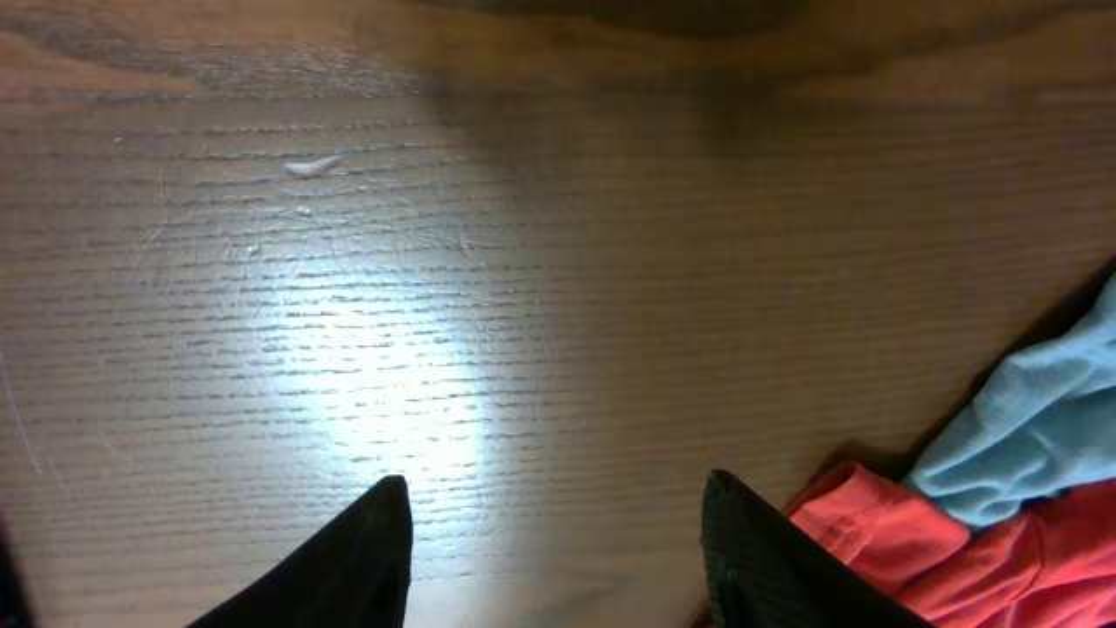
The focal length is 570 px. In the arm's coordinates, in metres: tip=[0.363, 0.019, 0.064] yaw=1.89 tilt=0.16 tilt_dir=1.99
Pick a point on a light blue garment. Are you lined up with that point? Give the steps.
Light blue garment: at (1024, 445)
Spot straight below the gripper: (511, 328)
Offset right in the picture ≈ 0.175 m
Offset up in the picture ≈ -0.050 m
Picture right, in the arm's axes = (cos(yaw), sin(yaw)) = (cos(1.89), sin(1.89)) = (-0.314, 0.949)
Picture up, in the arm's axes = (-sin(yaw), cos(yaw)) = (-0.949, -0.314)
Move = offset right * picture right + offset up * picture up = 0.175 * (-0.314, 0.949) + (-0.050) * (-0.949, -0.314) = (-0.007, 0.182) m
Goal = tip + move = (0.363, 0.019) + (-0.007, 0.182) = (0.356, 0.201) m
Length of the move = sqrt((-0.007)^2 + 0.182^2) = 0.182 m
Lined up (within 0.02 m)? 0.182 >= 0.02, so no
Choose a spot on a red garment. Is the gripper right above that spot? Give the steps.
Red garment: at (1024, 574)
Spot straight below the gripper: (511, 328)
Offset right in the picture ≈ 0.181 m
Offset up in the picture ≈ -0.099 m
Picture right, in the arm's axes = (cos(yaw), sin(yaw)) = (cos(1.89), sin(1.89)) = (-0.314, 0.949)
Picture up, in the arm's axes = (-sin(yaw), cos(yaw)) = (-0.949, -0.314)
Move = offset right * picture right + offset up * picture up = 0.181 * (-0.314, 0.949) + (-0.099) * (-0.949, -0.314) = (0.037, 0.203) m
Goal = tip + move = (0.363, 0.019) + (0.037, 0.203) = (0.400, 0.222) m
Length of the move = sqrt(0.037^2 + 0.203^2) = 0.206 m
Lined up (within 0.02 m)? 0.206 >= 0.02, so no
